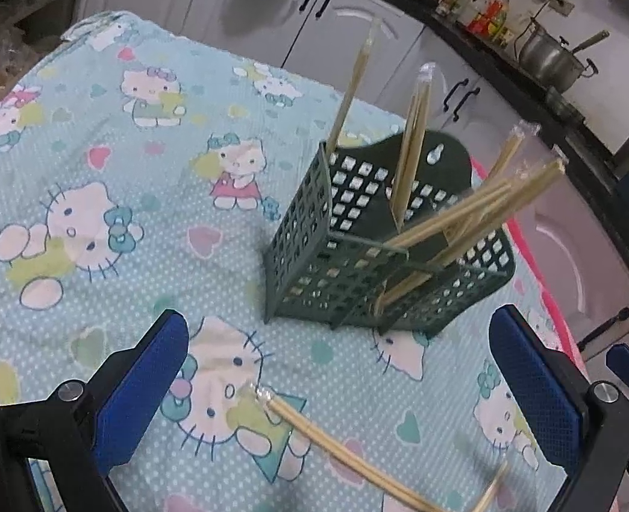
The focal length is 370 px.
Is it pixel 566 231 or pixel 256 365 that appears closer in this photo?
pixel 256 365

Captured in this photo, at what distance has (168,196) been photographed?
1.018 feet

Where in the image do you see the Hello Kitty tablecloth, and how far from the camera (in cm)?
(93, 192), 27.5 cm

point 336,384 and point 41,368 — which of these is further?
point 336,384

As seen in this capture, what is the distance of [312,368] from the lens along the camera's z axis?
0.905ft

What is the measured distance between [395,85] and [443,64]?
277 mm

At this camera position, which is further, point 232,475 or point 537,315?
point 537,315

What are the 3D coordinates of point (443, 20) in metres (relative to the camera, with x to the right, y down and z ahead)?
(0.505, -0.917, 1.186)

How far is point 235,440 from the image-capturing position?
217 millimetres

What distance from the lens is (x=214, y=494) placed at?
7.39 inches

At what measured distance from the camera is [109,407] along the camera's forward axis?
0.227ft

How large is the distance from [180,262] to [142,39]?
383mm

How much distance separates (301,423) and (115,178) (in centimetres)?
25.3

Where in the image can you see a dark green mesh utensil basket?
[334,265]

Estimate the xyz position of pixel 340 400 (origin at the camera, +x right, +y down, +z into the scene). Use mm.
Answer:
(18, 110, 268)

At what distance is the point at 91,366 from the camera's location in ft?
0.65

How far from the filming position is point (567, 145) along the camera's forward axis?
0.60 metres

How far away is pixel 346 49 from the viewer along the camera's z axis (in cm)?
121.3

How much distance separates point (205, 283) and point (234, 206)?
0.09 metres
